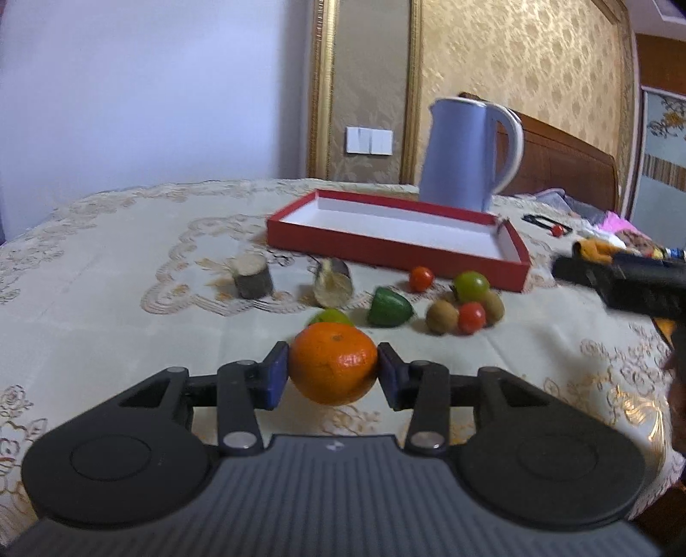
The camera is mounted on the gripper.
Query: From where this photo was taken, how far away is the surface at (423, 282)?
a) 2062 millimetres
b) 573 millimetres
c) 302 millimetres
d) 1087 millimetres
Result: c
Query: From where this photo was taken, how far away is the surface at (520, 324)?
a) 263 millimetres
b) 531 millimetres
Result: a
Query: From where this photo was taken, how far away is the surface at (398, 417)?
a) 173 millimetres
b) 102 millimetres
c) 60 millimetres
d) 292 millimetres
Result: a
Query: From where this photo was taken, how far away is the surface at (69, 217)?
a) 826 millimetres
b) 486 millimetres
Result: b
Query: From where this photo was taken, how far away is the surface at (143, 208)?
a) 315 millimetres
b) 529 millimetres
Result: b
